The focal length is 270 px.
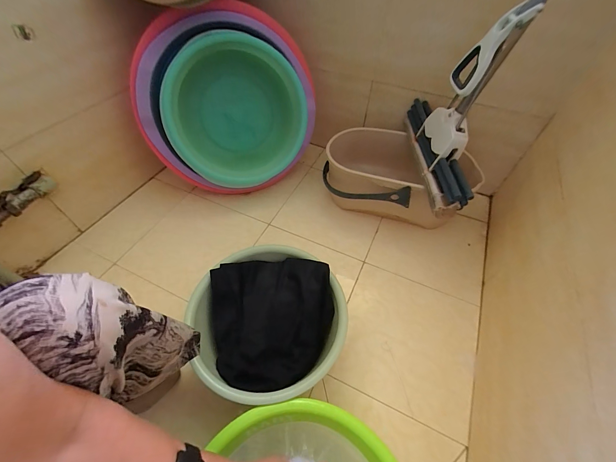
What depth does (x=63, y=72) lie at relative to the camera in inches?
23.56

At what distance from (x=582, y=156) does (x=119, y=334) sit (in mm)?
789

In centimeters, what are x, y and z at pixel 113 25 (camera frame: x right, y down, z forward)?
(-44.3, -46.7, 62.5)

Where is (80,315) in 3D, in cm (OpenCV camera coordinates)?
(-20.6, 7.6, 24.7)

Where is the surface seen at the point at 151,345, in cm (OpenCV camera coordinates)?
(-21.5, 15.7, 37.6)

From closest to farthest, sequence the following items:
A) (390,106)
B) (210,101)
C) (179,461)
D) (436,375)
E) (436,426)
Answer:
1. (179,461)
2. (436,426)
3. (436,375)
4. (210,101)
5. (390,106)

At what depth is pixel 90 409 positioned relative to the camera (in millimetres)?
250

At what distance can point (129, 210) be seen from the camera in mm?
838

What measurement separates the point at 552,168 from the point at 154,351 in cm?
85.6

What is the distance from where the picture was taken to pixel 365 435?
0.417 meters

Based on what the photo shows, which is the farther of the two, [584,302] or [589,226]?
[589,226]

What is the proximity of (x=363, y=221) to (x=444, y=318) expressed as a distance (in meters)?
0.339

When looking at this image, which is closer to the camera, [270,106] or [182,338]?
[182,338]

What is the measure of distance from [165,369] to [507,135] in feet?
3.311

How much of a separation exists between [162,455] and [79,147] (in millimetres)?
725

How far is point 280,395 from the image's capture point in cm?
45.3

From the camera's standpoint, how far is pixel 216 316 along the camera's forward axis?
556 millimetres

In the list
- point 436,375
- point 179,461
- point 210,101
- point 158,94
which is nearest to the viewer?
point 179,461

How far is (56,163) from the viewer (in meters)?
0.658

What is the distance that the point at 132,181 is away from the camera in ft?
2.839

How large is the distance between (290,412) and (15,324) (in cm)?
37.2

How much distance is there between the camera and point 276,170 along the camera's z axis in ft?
2.607

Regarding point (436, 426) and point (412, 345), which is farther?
point (412, 345)
